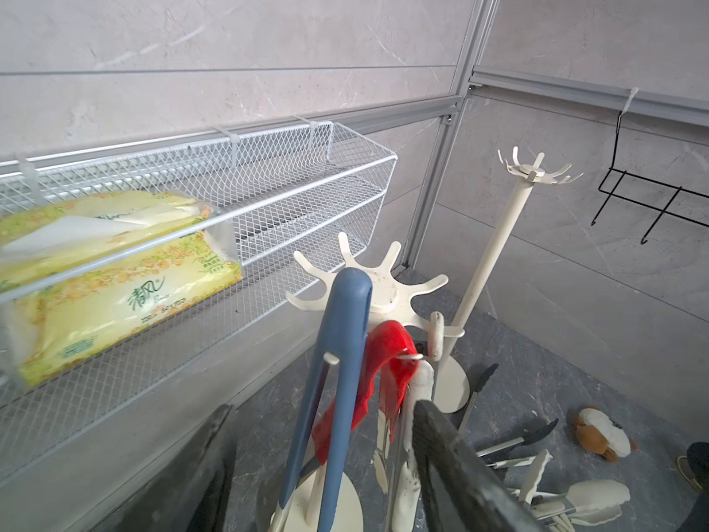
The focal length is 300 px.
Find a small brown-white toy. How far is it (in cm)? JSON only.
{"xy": [604, 438], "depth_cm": 49.9}
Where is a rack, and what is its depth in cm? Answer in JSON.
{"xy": [314, 165], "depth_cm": 40.0}
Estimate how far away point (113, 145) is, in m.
0.242
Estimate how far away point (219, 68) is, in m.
0.277
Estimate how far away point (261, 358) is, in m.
0.555
